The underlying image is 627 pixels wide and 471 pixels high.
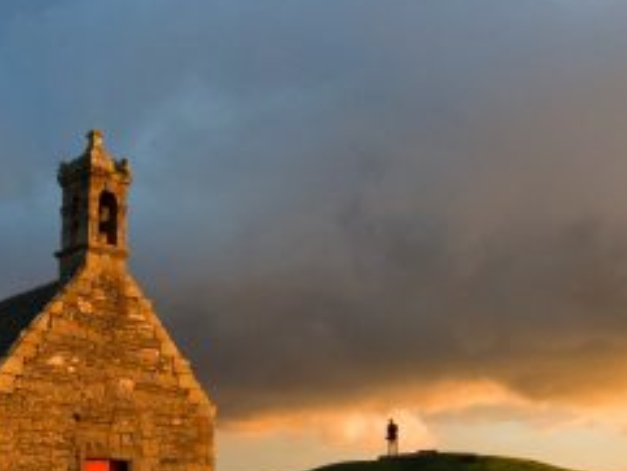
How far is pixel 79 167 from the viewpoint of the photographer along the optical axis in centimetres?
4116

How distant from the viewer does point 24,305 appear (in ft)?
135

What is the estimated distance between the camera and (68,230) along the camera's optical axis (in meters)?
41.1

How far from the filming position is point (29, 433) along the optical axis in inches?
1421

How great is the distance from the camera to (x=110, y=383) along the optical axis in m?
38.9

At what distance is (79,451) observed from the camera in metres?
37.4

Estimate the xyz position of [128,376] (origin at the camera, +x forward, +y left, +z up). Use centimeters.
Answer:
(3957, 652, -497)

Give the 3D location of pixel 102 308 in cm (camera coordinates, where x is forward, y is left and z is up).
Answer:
(3952, 743, -258)

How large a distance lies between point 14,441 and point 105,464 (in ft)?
13.1

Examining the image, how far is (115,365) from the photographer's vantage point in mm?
39259

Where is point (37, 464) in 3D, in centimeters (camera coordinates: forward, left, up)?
(3615, 900, -749)

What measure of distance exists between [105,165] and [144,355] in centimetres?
705

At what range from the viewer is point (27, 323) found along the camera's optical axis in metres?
37.6

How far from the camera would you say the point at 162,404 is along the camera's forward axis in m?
40.3

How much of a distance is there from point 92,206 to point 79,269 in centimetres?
235
